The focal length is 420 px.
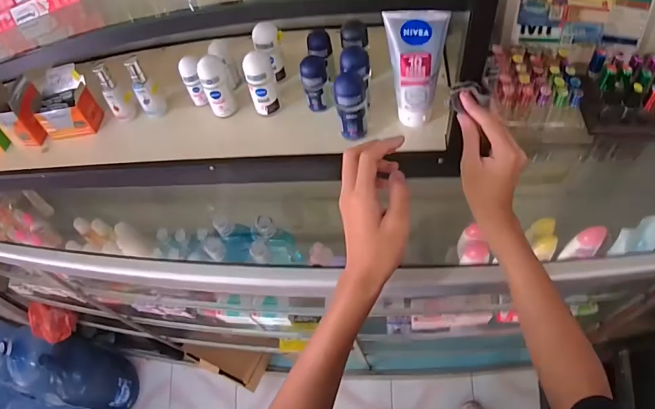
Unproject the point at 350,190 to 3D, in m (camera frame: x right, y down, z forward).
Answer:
(0.022, -0.014, 0.400)

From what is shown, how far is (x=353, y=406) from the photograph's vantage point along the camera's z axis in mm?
1322

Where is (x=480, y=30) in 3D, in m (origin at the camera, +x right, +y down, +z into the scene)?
(0.239, -0.282, 0.597)

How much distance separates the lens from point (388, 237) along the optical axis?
38.0 cm

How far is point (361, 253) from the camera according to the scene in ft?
1.272

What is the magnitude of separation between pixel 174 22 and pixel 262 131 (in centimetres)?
21.3

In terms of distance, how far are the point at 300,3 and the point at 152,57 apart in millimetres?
398

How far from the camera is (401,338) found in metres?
1.113

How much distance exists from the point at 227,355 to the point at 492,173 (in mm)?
1096

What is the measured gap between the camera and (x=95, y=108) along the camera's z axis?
623 mm

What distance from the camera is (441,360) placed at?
1.229m

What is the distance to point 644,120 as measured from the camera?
534 mm

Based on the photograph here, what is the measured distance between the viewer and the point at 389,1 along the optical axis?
0.496 m

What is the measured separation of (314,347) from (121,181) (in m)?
0.523

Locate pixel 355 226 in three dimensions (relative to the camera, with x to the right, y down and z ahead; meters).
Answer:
(0.026, 0.021, 0.393)

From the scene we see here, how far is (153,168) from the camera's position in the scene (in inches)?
26.31
